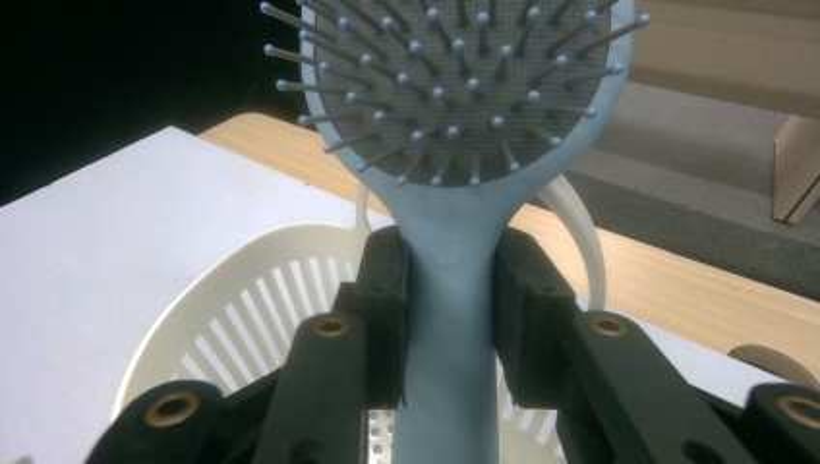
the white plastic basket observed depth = 17.3 cm
